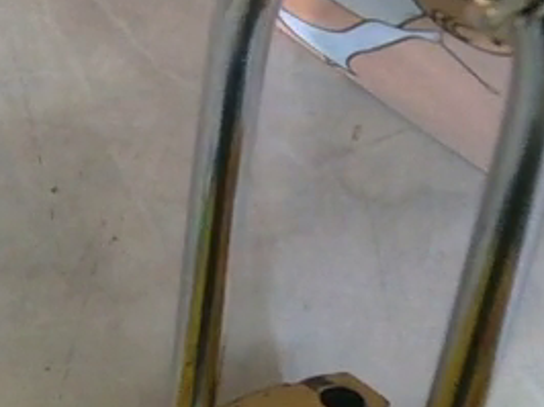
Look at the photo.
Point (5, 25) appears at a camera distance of 90 mm.
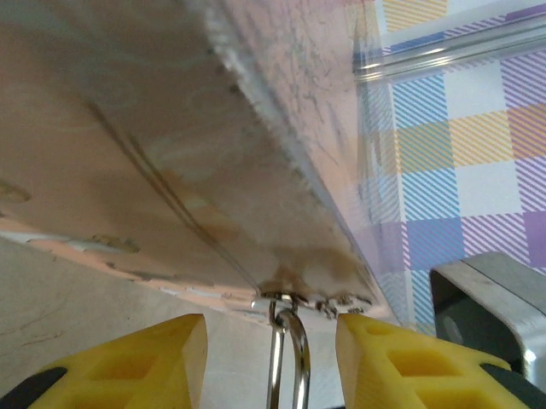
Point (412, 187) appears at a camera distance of 610 mm.
